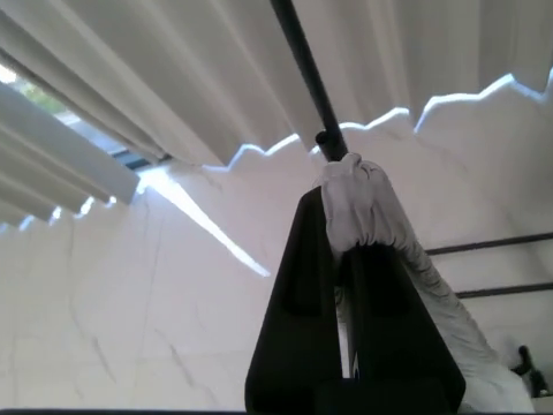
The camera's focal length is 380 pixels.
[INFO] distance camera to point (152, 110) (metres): 1.4
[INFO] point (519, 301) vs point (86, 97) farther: point (86, 97)
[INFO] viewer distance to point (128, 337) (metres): 1.5
